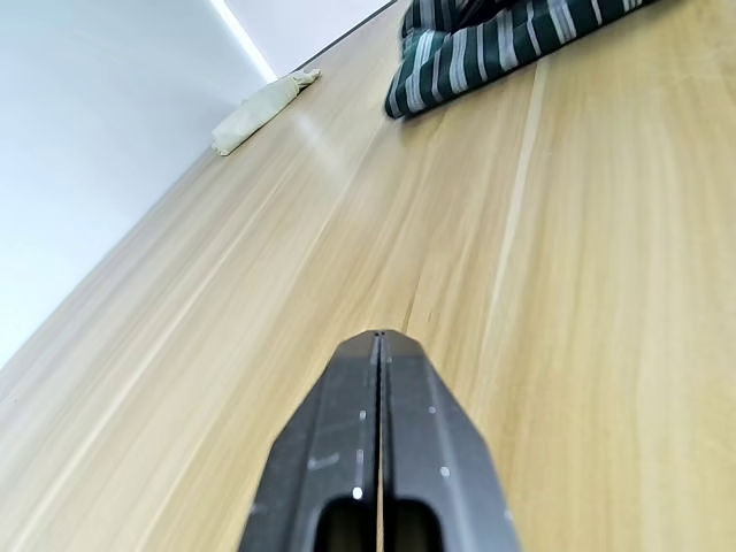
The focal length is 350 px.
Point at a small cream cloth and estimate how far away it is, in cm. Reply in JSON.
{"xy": [261, 110], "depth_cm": 61.7}
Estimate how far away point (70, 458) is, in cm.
24.5
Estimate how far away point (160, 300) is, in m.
0.358
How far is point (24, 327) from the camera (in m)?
0.546
